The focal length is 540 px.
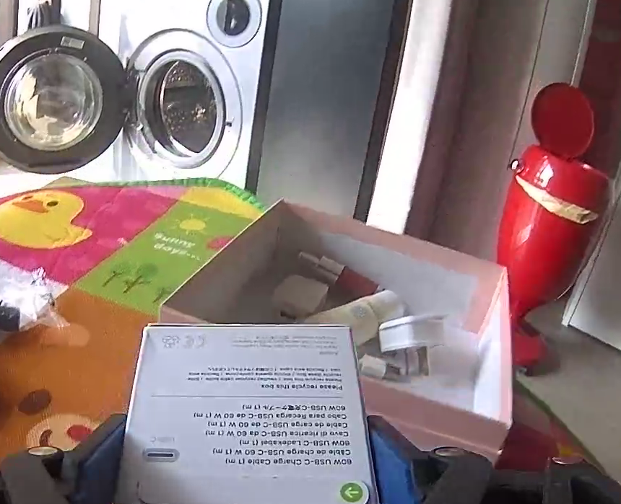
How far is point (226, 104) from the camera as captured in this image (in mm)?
1498

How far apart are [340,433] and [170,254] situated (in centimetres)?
38.9

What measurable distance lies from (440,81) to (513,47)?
0.963 feet

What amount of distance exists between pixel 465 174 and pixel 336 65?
0.472m

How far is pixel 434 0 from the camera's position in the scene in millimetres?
1115

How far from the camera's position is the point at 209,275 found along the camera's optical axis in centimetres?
34.2

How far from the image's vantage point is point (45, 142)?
158.6 cm

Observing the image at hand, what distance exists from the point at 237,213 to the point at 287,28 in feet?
3.069

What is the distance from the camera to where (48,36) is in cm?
144.4

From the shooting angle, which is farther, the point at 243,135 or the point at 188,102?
the point at 188,102

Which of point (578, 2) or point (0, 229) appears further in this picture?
point (578, 2)

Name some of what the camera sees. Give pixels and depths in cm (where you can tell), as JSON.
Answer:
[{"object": "white USB-C cable box", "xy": [248, 410]}, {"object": "white charger", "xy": [410, 338], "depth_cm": 36.3}, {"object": "pink box", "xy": [439, 417], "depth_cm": 25.4}, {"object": "washing machine", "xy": [187, 78], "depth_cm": 166.1}, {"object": "red bin", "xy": [554, 215], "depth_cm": 113.0}]

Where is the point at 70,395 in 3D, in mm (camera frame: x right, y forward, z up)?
(-148, 300, -88)

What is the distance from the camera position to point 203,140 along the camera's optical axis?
1684 mm

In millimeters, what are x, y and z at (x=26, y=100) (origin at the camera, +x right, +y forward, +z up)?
(-891, 1502, 507)

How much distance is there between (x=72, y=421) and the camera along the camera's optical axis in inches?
11.11

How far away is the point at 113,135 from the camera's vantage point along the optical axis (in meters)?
1.694

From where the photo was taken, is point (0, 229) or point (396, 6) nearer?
point (0, 229)
